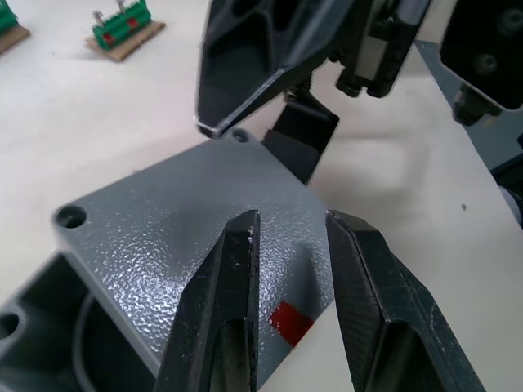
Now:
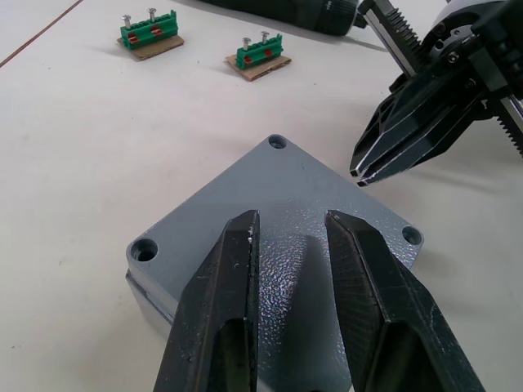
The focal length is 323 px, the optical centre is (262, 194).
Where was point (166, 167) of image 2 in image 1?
[32, 194]
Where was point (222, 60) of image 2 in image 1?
[81, 43]
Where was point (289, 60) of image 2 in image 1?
[162, 23]
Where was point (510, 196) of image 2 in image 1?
[425, 119]
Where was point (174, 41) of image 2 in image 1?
[16, 33]
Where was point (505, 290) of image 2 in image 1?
[430, 224]
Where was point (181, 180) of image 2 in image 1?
[52, 206]
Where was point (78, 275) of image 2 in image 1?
out of view
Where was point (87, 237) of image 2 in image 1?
out of view
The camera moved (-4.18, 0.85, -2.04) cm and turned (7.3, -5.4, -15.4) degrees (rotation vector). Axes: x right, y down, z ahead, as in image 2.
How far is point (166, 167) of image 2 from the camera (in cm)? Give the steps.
Match in image 1: (32, 194)
Lens distortion: too large to triangulate
Depth by eye ≈ 18.9 cm
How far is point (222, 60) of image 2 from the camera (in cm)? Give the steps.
Match in image 1: (81, 43)
Lens distortion: small
With the camera's turn undone = (81, 43) rotated by (-7.3, 5.4, 15.4) degrees = (164, 61)
Shift in x = 164 - 222 = -58 px
Pixels from centre = 164 - 262 = -98 px
Depth = (focal length × move right - pixels from centre × move ahead) / shift = (323 × (-4.18) - (-98) × (-2.04)) / (-58) = (-1350.14 - 199.92) / (-58) = -1550.06 / (-58) = 26.7 cm
